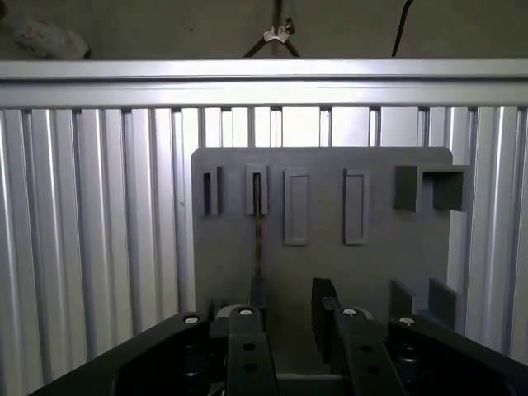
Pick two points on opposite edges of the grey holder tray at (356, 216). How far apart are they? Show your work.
Actual size ≈ 20.4 cm
Opposite edges: (195, 260), (446, 260)
Size in pixels = 446 − 195 = 251 px
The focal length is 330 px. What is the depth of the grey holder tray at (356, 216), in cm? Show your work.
Depth = focal length × actual size / size in pixels = 330 × 20.4 / 251 = 26.8 cm
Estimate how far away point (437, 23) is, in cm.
99.1
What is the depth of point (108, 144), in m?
0.261
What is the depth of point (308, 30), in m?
0.991
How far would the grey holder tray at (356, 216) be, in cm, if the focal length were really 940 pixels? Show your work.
Depth = focal length × actual size / size in pixels = 940 × 20.4 / 251 = 76.4 cm
